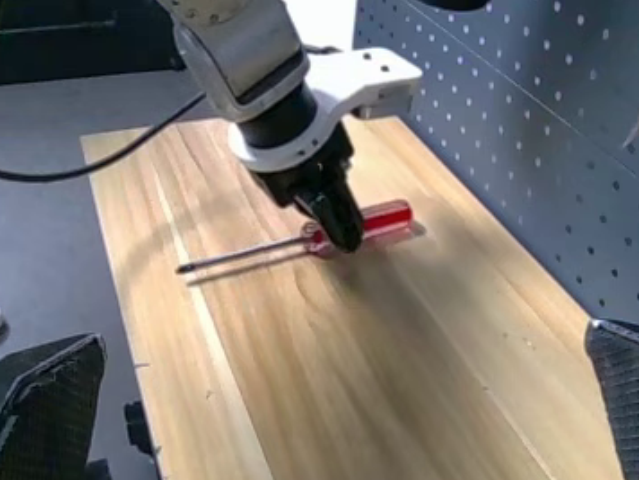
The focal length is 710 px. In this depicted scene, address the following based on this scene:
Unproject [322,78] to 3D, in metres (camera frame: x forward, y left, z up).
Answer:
(0.431, -0.001, 0.095)

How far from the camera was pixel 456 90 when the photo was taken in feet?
1.948

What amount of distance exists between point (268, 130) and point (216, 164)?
202 millimetres

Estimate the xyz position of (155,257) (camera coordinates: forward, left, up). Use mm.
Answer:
(497, 116, -13)

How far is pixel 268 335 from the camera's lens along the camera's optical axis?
435mm

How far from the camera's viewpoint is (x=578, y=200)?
477 millimetres

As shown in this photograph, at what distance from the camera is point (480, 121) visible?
57.1 centimetres

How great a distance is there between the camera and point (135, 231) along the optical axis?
20.64 inches

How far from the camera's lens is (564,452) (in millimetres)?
379

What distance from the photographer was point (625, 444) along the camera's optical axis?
95 mm

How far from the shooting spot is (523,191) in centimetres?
53.3

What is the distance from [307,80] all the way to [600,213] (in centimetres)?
20.1

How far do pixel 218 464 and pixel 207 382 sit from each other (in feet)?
0.195

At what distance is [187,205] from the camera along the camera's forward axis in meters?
0.554

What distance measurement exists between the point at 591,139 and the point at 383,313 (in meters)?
0.168

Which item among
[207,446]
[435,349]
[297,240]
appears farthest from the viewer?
[297,240]

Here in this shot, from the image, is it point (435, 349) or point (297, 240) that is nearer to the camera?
point (435, 349)

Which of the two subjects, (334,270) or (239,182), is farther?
(239,182)

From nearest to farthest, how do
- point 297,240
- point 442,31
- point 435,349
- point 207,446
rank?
point 207,446 < point 435,349 < point 297,240 < point 442,31

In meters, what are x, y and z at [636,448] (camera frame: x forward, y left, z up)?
(0.092, -0.041, -0.027)

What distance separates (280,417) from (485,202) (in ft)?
0.927

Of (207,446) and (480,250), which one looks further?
(480,250)

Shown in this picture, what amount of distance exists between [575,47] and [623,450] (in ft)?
1.321
